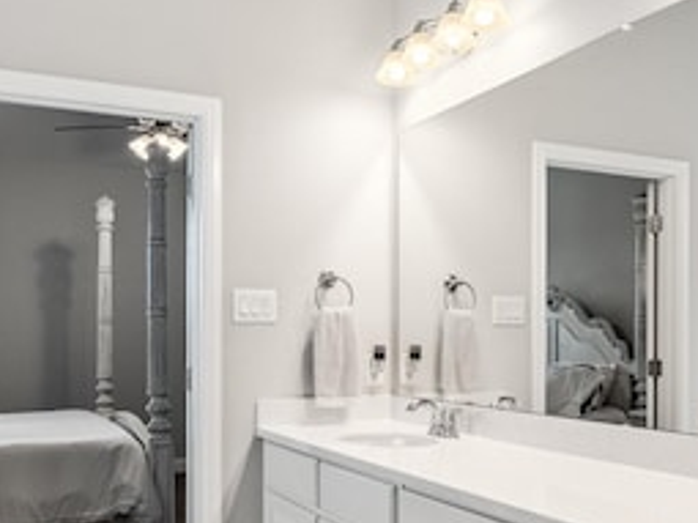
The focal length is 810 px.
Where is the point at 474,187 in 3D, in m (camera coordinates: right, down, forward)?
(0.42, -0.24, 2.73)

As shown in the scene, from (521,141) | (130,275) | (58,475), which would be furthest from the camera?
(130,275)

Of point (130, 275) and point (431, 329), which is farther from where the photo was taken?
point (130, 275)

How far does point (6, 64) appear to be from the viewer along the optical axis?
257cm

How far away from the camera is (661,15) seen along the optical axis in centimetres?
202

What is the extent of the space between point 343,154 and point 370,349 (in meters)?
0.72

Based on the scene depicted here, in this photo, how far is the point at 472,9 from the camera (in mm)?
2560

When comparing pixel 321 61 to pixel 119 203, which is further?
pixel 119 203

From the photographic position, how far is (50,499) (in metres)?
3.75

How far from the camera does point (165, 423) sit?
161 inches

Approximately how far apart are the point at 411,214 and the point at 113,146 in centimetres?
371

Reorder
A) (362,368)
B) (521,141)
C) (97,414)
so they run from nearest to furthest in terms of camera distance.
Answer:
(521,141)
(362,368)
(97,414)

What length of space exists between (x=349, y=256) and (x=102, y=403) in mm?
3041

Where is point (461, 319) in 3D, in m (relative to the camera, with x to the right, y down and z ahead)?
(0.38, 0.20, 2.73)

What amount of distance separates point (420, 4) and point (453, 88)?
1.32ft

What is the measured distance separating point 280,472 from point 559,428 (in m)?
0.91

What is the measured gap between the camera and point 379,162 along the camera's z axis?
3.11 meters

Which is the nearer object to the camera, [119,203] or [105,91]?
[105,91]

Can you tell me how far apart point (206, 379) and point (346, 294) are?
603mm

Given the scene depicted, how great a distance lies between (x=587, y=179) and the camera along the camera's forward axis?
2.24m

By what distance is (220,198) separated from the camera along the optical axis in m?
2.80

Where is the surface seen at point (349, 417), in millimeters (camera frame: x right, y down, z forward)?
(2, 575, 2922)

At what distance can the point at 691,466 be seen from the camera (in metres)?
1.81
